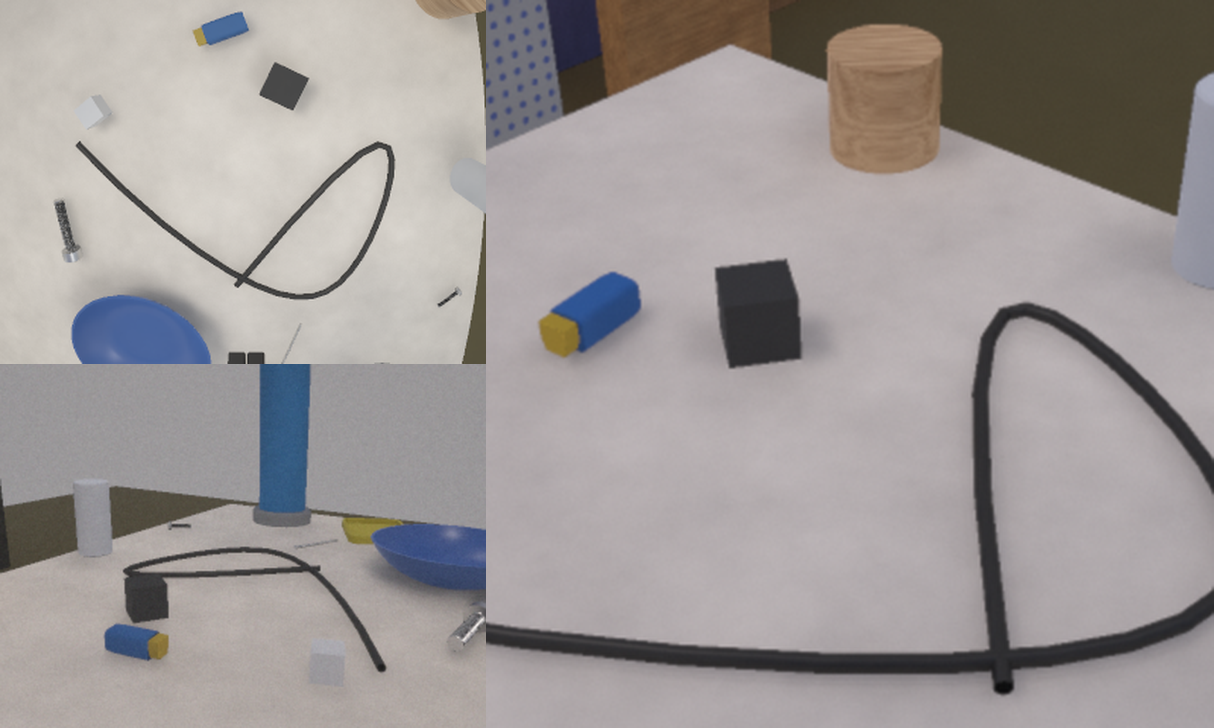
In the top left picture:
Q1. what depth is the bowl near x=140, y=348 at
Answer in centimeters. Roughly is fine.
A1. ~40 cm

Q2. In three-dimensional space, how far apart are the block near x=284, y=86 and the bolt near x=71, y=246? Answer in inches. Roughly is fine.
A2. ~10 in

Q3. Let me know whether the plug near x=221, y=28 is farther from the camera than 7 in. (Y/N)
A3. Y

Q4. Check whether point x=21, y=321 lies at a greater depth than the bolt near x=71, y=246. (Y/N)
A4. Y

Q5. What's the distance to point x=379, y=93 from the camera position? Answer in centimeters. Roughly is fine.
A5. ~31 cm

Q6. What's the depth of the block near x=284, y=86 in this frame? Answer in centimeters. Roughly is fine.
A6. ~28 cm

